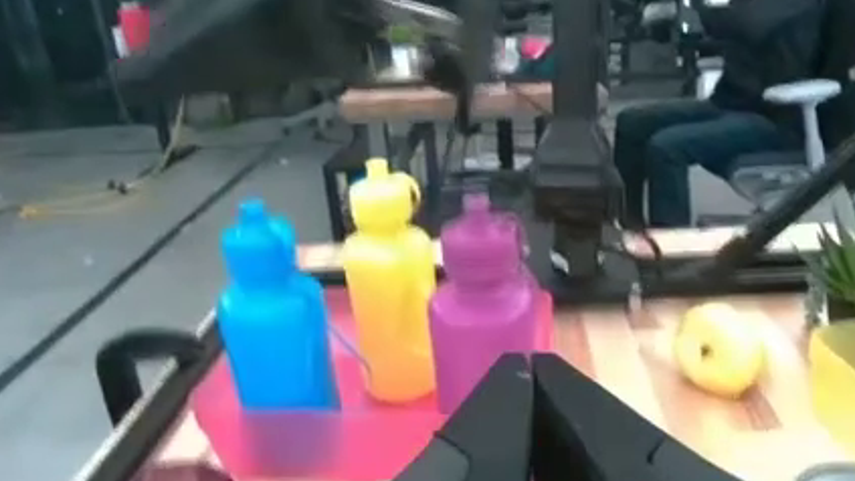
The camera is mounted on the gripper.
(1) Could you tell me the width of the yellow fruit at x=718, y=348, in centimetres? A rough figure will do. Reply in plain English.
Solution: The span of the yellow fruit at x=718, y=348 from edge to edge is 7 centimetres.
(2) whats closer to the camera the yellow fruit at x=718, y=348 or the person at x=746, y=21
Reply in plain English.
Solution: Of the yellow fruit at x=718, y=348 and the person at x=746, y=21, the one in front from the camera's view is the yellow fruit.
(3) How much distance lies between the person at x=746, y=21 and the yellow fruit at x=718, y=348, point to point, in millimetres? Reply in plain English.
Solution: In the real scene, the person at x=746, y=21 and the yellow fruit at x=718, y=348 are separated by 1828 millimetres, point to point.
